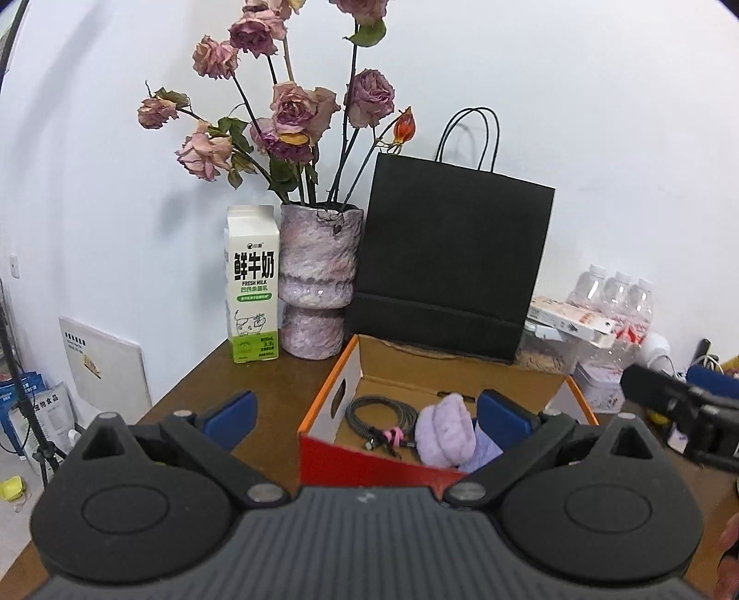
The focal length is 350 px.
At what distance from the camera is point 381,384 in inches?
19.82

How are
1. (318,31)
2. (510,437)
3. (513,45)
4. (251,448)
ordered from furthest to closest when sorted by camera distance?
(318,31)
(513,45)
(251,448)
(510,437)

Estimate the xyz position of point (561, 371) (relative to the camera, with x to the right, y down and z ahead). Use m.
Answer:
(0.320, 0.105, 0.498)

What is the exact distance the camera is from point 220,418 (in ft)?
0.344

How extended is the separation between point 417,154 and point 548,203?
0.752 feet

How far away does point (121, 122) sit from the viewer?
0.567 metres

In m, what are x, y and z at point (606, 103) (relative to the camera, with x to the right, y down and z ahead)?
(0.430, -0.368, 0.426)

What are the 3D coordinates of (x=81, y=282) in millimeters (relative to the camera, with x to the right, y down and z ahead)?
(-813, -72, 732)

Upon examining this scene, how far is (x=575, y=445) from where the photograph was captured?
0.079 meters

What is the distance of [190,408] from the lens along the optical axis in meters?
0.388

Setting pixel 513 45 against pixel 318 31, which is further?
pixel 318 31

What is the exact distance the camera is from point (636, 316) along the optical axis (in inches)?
20.00

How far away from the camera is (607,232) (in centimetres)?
50.8

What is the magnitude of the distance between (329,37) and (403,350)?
554 mm

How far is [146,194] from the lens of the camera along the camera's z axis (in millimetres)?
619

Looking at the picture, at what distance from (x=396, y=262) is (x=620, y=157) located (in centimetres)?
46.6

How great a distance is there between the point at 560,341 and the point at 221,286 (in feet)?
2.089

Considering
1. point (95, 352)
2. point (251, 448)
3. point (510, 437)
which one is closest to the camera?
point (510, 437)

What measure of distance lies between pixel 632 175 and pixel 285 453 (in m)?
0.713

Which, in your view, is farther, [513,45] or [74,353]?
[74,353]

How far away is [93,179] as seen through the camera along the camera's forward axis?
62.4cm

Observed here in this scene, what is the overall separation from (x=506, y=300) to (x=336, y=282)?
24.7 centimetres

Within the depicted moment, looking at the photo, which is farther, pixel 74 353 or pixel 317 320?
pixel 74 353
